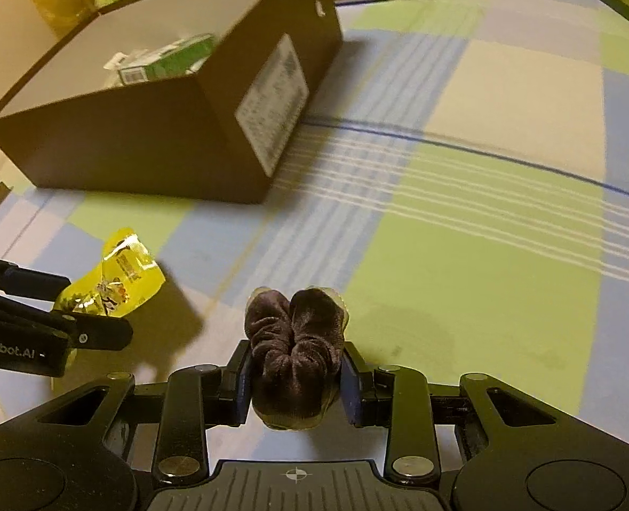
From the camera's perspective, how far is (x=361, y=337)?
21.4 cm

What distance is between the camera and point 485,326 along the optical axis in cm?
20.0

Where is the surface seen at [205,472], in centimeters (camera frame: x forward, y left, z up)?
(5.7, 1.8, -3.6)

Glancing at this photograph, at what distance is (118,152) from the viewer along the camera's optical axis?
0.283m

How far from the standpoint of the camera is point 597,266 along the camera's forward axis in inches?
7.80

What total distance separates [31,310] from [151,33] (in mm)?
454

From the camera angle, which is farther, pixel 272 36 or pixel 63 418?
pixel 272 36

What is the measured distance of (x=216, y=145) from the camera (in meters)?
0.242

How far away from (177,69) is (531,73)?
369 mm

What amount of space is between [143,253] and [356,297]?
136mm

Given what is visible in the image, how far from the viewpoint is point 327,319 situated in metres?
0.133

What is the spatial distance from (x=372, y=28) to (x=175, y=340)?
388 millimetres

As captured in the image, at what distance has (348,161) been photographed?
0.293 m

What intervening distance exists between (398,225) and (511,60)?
0.230m

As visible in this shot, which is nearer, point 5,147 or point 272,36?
point 272,36

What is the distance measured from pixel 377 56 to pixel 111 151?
26.8 centimetres

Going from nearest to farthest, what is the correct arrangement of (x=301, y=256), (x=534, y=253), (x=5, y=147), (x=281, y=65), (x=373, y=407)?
(x=373, y=407)
(x=534, y=253)
(x=301, y=256)
(x=281, y=65)
(x=5, y=147)

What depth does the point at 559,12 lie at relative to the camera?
35.8 cm

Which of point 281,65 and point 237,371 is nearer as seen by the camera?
point 237,371

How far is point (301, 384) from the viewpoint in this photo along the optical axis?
120mm

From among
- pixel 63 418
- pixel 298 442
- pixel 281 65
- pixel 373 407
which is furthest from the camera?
pixel 281 65

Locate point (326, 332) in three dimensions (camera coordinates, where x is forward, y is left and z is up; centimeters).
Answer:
(13.1, -0.4, -2.5)

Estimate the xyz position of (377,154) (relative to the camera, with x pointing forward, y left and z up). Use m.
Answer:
(0.290, -0.048, 0.075)
